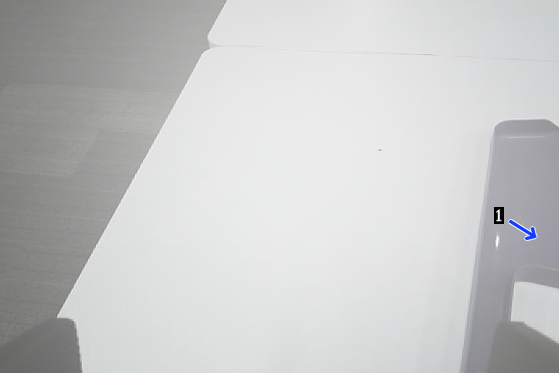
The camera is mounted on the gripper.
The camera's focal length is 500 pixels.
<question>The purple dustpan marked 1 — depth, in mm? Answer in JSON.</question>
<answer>{"answer_mm": 450}</answer>
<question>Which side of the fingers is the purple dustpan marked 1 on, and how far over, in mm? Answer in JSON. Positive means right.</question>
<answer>{"right_mm": 223}</answer>
